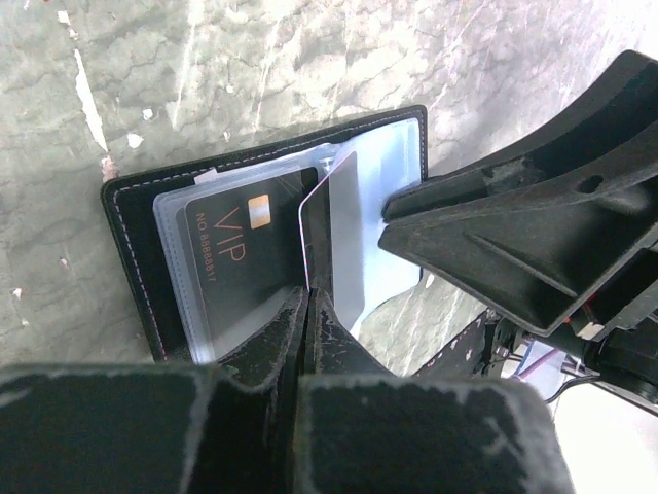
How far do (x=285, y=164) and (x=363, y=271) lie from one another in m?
0.07

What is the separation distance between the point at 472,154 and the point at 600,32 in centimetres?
22.9

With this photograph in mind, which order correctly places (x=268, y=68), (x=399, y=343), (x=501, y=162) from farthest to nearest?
(x=399, y=343) > (x=501, y=162) > (x=268, y=68)

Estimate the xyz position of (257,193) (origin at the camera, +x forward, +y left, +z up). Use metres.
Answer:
(0.147, 0.026, 0.020)

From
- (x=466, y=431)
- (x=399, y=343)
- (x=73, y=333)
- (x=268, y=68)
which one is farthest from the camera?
(x=399, y=343)

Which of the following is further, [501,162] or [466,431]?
[501,162]

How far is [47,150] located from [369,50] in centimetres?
12.8

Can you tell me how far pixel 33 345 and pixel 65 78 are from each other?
0.244 feet

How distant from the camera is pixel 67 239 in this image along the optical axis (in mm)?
113

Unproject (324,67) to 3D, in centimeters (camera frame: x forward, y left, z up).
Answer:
(15.8, 0.1, 7.2)

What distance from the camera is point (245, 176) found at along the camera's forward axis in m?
0.14

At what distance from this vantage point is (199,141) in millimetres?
132

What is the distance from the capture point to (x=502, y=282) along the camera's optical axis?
0.17m

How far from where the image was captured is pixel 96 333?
4.96 inches

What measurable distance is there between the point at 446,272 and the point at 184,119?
0.12 meters

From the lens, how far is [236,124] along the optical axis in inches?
5.47

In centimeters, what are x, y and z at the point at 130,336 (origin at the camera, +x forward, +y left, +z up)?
(13.4, 6.6, -2.9)

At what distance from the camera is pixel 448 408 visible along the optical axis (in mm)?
34

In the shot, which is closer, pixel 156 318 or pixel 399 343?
pixel 156 318

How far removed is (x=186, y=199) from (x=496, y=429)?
11.7 cm

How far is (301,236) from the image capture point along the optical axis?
159 millimetres

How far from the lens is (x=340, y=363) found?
8.5 cm

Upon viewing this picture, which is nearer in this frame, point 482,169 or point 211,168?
point 211,168
